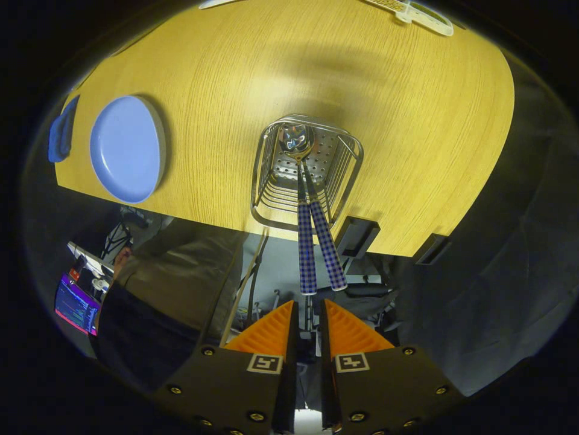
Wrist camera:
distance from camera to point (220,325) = 375 mm.
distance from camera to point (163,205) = 325 mm.
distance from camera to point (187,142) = 247 mm.
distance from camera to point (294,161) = 260 mm.
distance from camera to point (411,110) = 193 mm.
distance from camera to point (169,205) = 323 mm.
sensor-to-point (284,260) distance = 1479 mm.
